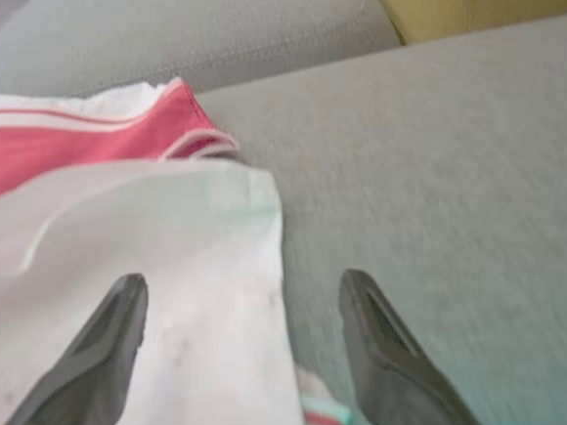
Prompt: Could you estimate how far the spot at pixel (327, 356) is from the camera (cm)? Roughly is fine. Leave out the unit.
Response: 13

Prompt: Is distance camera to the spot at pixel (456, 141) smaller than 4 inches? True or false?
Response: false

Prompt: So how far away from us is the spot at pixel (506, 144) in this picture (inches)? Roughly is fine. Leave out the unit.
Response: 7

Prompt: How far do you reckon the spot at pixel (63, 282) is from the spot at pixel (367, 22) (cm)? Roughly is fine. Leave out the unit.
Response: 44

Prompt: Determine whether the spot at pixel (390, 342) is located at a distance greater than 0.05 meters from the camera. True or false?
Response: true

